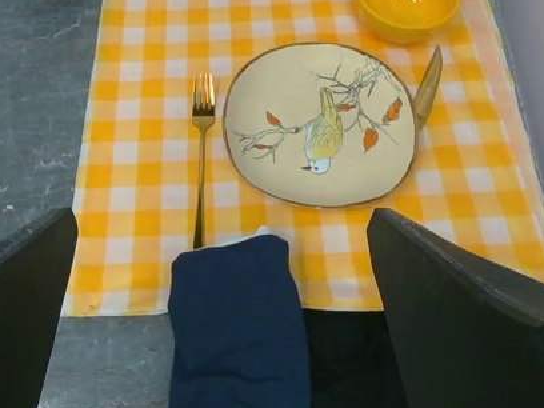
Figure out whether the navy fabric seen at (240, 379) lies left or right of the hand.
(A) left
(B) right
B
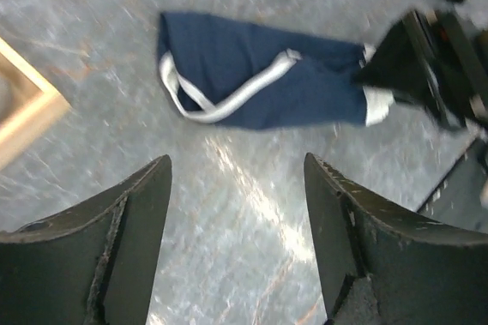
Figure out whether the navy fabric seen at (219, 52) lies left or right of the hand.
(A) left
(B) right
A
